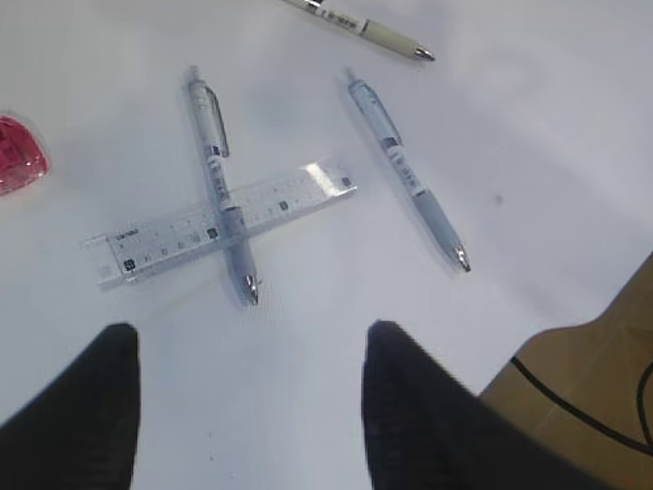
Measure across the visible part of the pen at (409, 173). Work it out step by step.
True span: about 14.9 cm
Opposite edges: (349, 70), (466, 270)
Span in the image = sqrt((466 - 349)^2 + (270 - 70)^2) = 232 px
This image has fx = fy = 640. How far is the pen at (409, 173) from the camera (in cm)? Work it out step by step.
Distance = focal length * true span / span in the image = 640 * 14.9 / 232 = 41.1 cm
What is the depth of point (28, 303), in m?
0.328
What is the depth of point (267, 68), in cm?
41.5
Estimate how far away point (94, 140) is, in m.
0.368
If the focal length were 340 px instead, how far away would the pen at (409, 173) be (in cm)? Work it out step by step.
Distance = focal length * true span / span in the image = 340 * 14.9 / 232 = 21.8 cm
